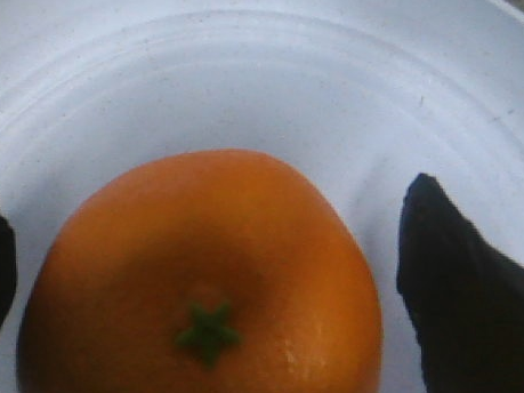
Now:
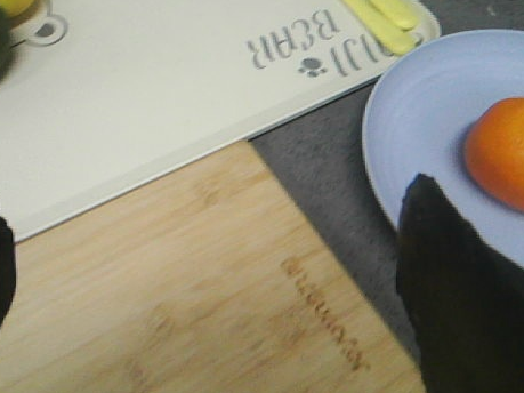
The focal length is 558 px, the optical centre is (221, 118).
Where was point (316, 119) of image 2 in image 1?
out of view
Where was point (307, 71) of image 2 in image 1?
out of view
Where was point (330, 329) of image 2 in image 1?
out of view
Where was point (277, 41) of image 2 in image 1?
out of view
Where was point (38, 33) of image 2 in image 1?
out of view
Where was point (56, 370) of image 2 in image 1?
out of view
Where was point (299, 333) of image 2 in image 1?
out of view
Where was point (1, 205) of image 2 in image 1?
out of view
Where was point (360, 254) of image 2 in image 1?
out of view
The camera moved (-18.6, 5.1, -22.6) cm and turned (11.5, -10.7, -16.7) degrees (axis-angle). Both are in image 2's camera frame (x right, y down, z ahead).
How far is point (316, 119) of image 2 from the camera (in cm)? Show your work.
Match in image 1: out of view, so can't triangulate
Estimated depth ≈ 39.9 cm
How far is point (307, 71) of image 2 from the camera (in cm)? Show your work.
Match in image 1: out of view, so can't triangulate
Estimated depth ≈ 42.0 cm
